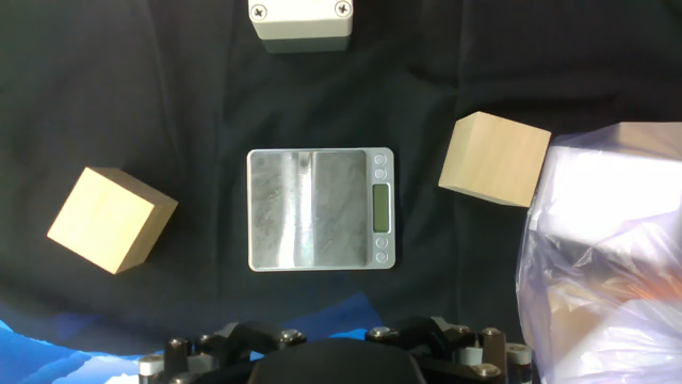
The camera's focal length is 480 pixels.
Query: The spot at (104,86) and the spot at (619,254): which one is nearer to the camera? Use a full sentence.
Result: Comparing the spot at (104,86) with the spot at (619,254), the nearer to the camera is the spot at (619,254).
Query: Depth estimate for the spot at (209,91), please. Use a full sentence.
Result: The estimated depth of the spot at (209,91) from the camera is 0.419 metres.
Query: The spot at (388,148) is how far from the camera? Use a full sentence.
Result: Looking through the camera, the spot at (388,148) is about 0.417 metres away.
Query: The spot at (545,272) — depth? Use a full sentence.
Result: From the lens, the spot at (545,272) is about 0.349 metres away.
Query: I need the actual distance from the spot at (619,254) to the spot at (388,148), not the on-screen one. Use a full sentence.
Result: The Euclidean distance from the spot at (619,254) to the spot at (388,148) measures 0.190 metres.
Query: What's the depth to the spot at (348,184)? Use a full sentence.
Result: The distance from the camera to the spot at (348,184) comes out to 0.414 metres.
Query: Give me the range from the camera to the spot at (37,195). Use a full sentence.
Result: Looking through the camera, the spot at (37,195) is about 0.416 metres away.
